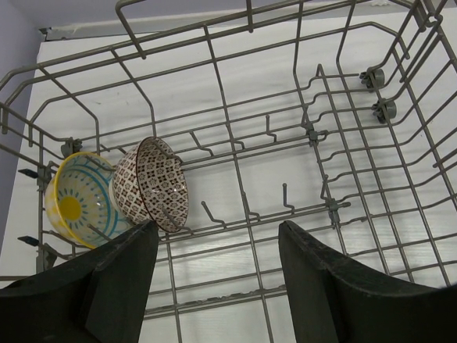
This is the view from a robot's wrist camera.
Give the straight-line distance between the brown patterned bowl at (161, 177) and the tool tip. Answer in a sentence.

Distance from the claw tips to the brown patterned bowl at (161, 177) is estimated at 27.5 centimeters.

